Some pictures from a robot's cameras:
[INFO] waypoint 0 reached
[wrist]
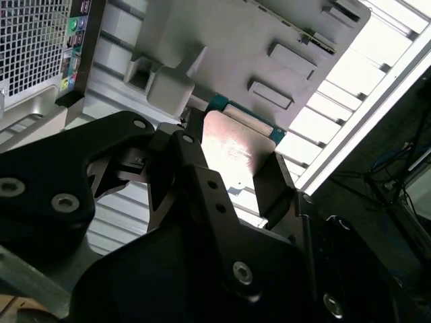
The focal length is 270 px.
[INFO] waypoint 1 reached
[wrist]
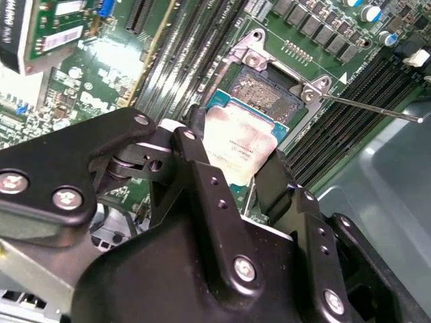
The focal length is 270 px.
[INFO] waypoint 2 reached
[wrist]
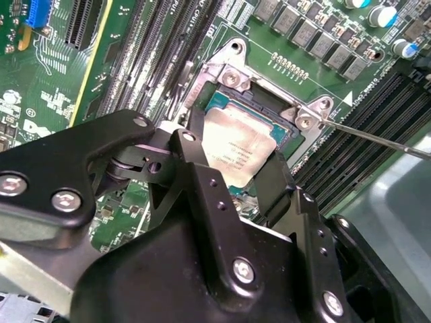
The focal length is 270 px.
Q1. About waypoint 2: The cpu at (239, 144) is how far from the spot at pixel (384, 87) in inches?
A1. 3.1 inches.

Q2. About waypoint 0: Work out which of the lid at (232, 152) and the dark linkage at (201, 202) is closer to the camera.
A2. The dark linkage.

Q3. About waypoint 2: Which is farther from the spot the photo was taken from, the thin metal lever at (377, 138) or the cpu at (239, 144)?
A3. The cpu.

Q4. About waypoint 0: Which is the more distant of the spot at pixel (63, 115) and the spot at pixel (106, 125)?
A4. The spot at pixel (63, 115).

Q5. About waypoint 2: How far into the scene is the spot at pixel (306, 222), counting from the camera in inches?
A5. 3.9 inches.

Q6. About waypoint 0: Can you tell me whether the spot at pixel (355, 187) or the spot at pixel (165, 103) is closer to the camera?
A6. The spot at pixel (165, 103).

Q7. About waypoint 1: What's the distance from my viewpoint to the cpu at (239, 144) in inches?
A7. 5.9 inches.

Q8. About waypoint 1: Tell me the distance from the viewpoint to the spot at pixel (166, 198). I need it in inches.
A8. 4.0 inches.

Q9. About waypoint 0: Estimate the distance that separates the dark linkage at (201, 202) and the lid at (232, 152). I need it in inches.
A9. 3.0 inches.

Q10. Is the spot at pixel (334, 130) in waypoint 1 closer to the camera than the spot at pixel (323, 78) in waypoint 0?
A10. Yep.

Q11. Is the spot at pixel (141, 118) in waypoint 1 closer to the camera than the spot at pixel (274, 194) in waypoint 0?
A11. Yep.

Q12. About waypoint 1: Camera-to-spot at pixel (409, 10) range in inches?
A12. 6.2 inches.

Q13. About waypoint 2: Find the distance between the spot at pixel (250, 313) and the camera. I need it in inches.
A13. 2.4 inches.

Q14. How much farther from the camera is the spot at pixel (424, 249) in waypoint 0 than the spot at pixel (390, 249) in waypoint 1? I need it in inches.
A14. 29.4 inches.

